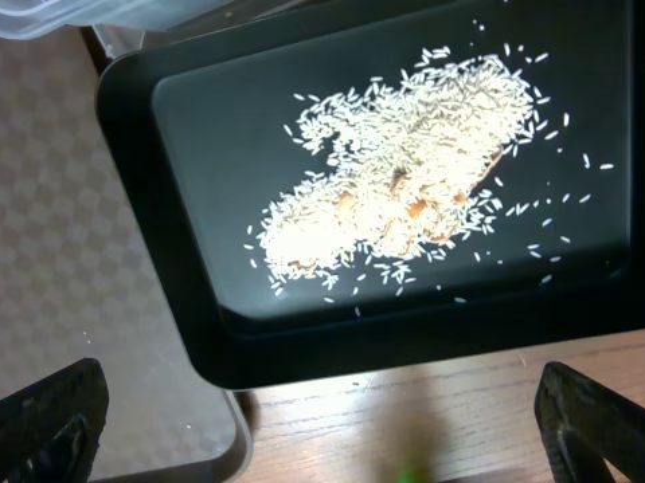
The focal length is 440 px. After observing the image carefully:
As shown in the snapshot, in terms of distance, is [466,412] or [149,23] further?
[466,412]

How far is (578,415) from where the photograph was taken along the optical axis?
0.08 metres

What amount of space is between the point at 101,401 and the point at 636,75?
0.27 metres

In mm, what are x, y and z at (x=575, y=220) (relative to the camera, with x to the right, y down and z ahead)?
(143, -12, 247)

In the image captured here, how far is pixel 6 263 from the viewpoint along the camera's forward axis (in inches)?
10.88

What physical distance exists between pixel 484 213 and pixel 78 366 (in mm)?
216

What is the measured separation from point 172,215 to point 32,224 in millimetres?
96

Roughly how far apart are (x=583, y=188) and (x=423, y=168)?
0.297 feet

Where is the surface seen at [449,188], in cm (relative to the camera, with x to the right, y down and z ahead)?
(6.9, -2.9, 23.6)

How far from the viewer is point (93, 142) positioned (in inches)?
9.70

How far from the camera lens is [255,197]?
0.827 feet

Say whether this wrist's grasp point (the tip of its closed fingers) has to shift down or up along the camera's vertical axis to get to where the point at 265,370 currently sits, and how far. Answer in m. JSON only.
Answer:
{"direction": "down", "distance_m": 0.044}

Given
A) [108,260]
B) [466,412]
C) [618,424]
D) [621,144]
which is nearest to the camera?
[618,424]

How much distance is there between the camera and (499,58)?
0.720ft

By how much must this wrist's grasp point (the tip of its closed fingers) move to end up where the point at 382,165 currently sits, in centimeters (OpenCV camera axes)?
(3.4, -7.6, 14.4)

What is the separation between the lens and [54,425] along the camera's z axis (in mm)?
77

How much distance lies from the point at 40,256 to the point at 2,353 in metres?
0.09

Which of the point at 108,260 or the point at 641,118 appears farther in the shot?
the point at 108,260

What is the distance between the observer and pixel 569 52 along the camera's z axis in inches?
8.54

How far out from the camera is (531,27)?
21.4cm

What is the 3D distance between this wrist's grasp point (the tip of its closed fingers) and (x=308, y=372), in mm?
169

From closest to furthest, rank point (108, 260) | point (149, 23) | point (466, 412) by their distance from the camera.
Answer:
point (149, 23) < point (108, 260) < point (466, 412)

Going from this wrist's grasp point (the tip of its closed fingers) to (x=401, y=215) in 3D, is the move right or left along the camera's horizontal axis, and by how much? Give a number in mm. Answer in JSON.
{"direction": "right", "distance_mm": 46}

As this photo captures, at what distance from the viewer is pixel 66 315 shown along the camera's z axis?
11.31 inches

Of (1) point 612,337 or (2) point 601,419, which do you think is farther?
(1) point 612,337

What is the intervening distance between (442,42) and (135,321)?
249mm

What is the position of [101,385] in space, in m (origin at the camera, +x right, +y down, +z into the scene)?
(-0.049, 0.032, 0.096)
